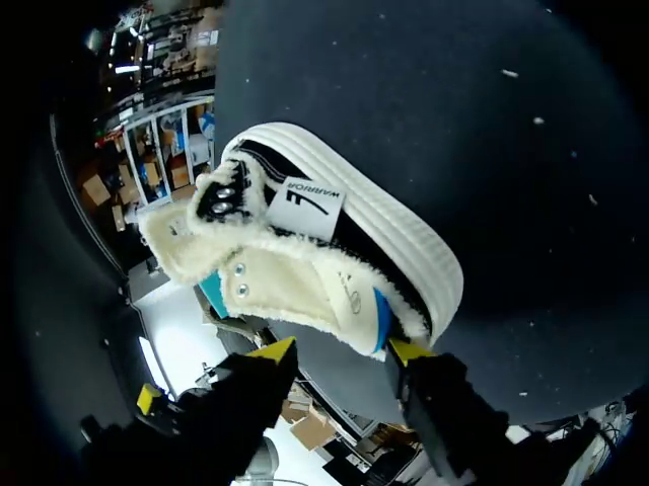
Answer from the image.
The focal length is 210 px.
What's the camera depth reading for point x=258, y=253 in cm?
16.1 centimeters

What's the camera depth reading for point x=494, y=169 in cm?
6.8 centimeters

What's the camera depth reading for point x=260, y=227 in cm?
8.8 centimeters

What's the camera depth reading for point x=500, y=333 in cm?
9.4 centimeters

